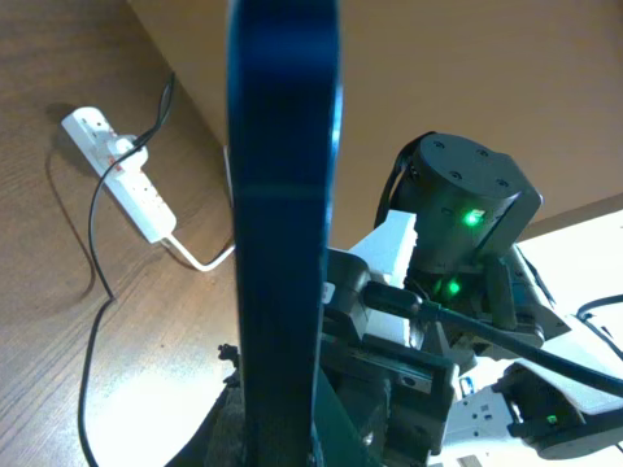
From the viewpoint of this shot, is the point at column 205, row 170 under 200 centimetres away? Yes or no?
Yes
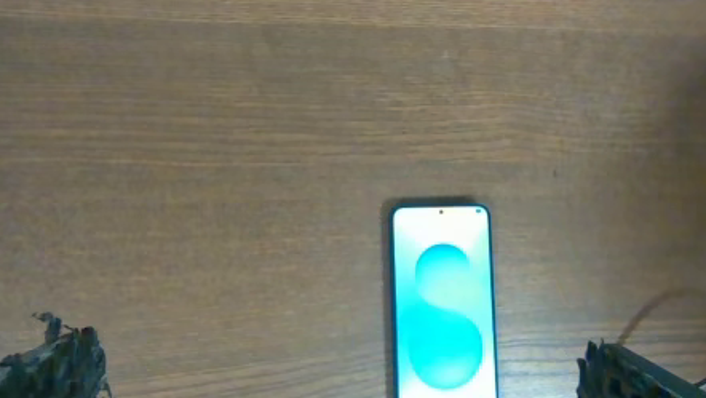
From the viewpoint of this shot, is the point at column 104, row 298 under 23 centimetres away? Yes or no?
No
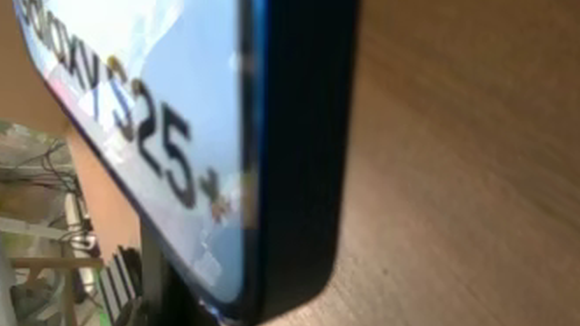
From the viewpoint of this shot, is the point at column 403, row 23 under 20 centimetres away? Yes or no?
No
